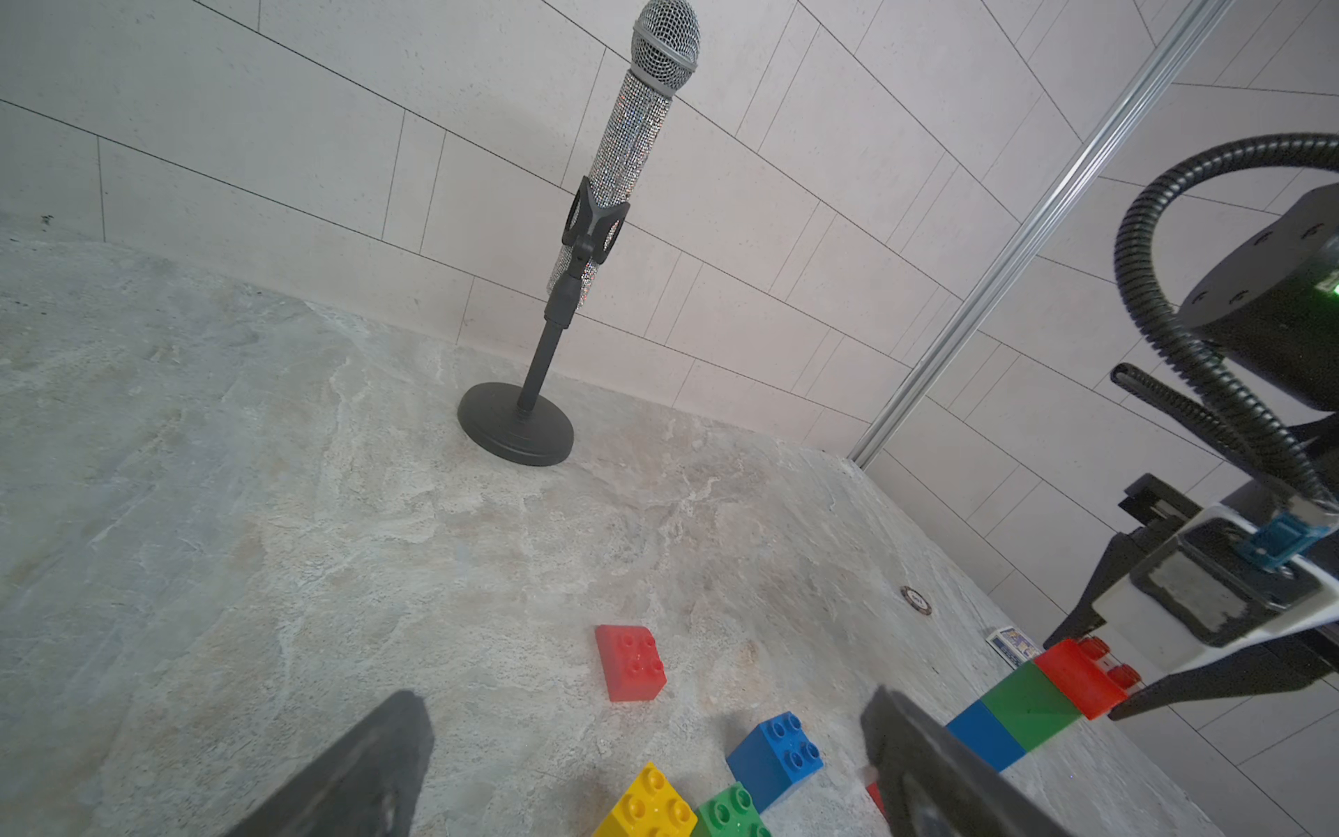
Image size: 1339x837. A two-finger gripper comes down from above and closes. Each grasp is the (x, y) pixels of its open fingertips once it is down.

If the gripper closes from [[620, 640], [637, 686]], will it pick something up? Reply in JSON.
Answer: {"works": false, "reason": "too_narrow"}

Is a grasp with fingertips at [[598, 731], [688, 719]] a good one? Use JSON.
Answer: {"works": false, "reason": "misses"}

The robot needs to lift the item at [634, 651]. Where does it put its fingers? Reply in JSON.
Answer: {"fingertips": [[573, 669], [677, 660]]}

